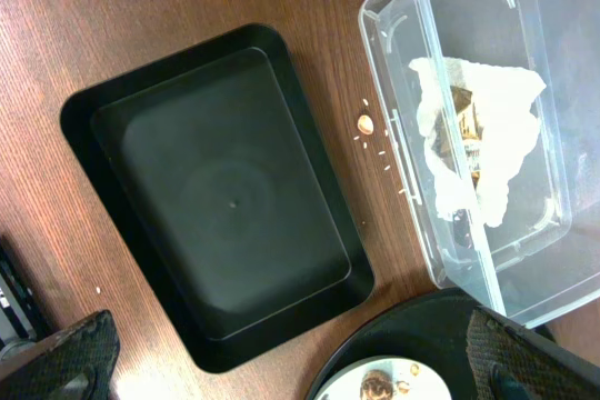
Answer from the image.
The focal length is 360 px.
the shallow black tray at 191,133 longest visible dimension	11.2 in.
